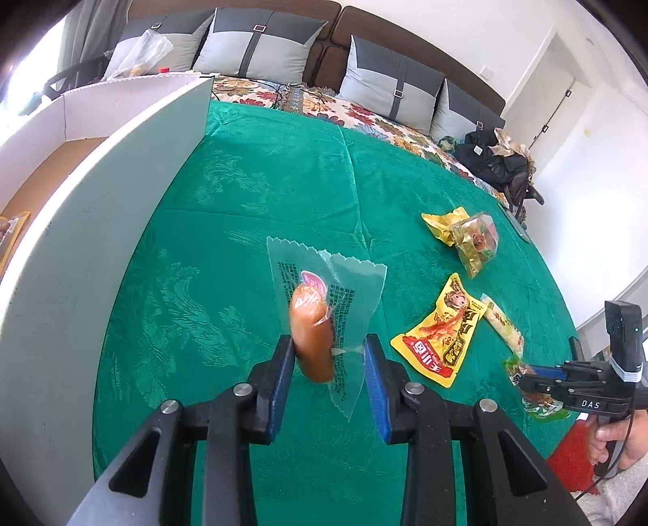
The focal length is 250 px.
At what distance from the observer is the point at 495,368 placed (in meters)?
0.234

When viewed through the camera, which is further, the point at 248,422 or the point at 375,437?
the point at 375,437

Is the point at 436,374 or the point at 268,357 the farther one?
the point at 436,374

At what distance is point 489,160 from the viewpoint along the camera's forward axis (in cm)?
109.4

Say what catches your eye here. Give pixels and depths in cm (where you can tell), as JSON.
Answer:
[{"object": "plump orange sausage", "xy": [312, 340], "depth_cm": 10.3}, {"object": "white box", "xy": [81, 251]}]

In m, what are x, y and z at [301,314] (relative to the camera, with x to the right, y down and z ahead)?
(-0.010, 0.015, 0.101)

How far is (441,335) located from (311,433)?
14.9cm

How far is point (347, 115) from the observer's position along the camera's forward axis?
82.7cm

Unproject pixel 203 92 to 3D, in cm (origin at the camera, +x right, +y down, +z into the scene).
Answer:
(-15.8, -23.8, 22.3)

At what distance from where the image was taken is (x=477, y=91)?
106.3 centimetres

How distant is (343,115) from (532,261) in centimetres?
82.7

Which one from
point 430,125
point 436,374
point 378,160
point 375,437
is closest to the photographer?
point 375,437

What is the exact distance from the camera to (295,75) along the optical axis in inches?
35.18

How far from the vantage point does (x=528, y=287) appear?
15.61 inches

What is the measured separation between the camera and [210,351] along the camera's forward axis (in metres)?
0.154

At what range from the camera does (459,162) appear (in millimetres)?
1070

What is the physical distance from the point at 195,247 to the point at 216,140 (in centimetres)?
21.9

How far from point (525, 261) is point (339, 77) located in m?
1.223
